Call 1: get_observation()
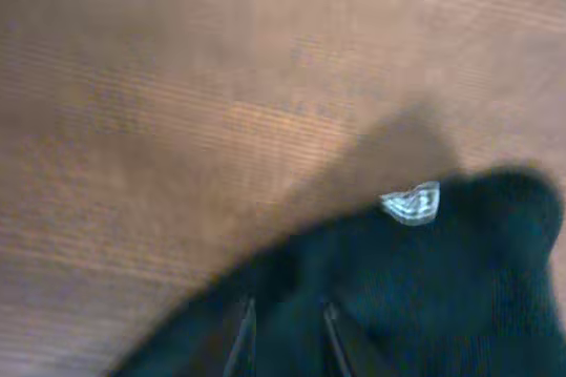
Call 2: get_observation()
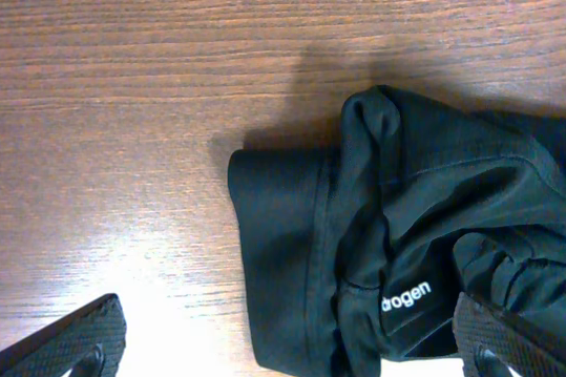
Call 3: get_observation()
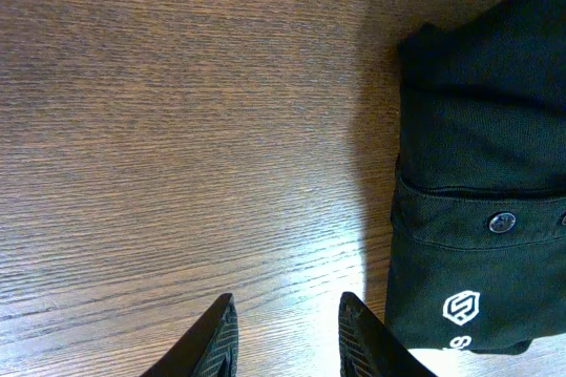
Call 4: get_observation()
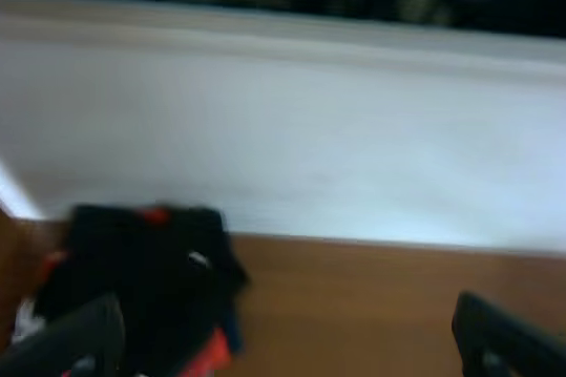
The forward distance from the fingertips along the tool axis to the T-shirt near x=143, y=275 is 29.1 cm.
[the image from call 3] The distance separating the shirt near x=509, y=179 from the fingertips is 13.0 cm.
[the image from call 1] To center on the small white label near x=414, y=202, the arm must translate right.
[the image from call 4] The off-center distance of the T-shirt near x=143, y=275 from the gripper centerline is 20.0 cm left.
